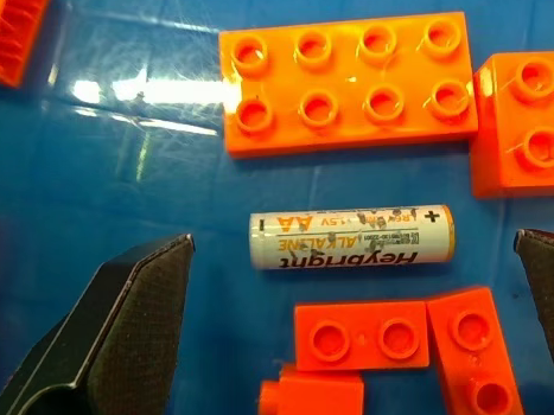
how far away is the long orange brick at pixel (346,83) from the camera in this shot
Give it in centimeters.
Roughly 11.4cm.

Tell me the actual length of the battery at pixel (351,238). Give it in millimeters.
Around 46mm long.

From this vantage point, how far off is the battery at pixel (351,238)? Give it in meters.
Its depth is about 0.105m.

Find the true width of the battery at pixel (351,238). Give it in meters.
My estimate is 0.013m.

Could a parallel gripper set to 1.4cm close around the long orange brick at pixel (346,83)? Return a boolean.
false

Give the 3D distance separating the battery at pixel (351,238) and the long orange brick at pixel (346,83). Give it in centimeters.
Around 3.8cm.

